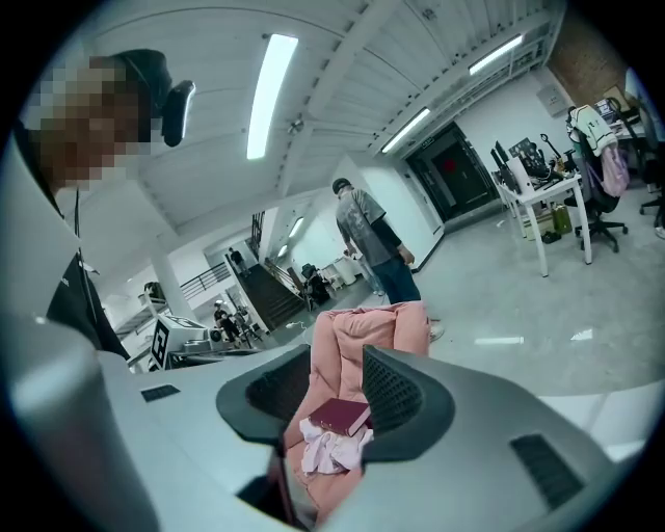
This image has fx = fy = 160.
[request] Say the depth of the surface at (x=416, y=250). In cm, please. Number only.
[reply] 318.1
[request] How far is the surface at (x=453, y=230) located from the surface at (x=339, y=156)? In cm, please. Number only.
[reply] 396.0
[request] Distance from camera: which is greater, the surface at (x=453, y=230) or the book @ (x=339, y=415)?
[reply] surface at (x=453, y=230)
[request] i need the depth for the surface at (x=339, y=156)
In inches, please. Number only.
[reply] 117.5
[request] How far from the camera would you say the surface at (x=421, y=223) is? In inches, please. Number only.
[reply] 141.3
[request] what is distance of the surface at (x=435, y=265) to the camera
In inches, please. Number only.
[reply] 113.7
